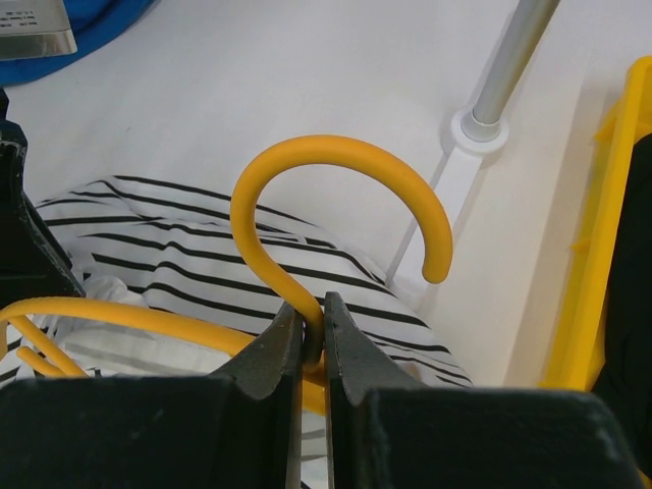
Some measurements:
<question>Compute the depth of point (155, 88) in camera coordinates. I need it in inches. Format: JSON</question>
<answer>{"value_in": 16.5}</answer>
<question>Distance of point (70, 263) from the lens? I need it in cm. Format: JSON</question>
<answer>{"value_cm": 28.5}</answer>
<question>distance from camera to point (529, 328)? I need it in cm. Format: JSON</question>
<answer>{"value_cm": 33.4}</answer>
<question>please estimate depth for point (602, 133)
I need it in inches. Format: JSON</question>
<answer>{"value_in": 15.0}</answer>
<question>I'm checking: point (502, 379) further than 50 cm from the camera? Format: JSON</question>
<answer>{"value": false}</answer>
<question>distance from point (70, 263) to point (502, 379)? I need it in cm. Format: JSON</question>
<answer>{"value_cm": 34.2}</answer>
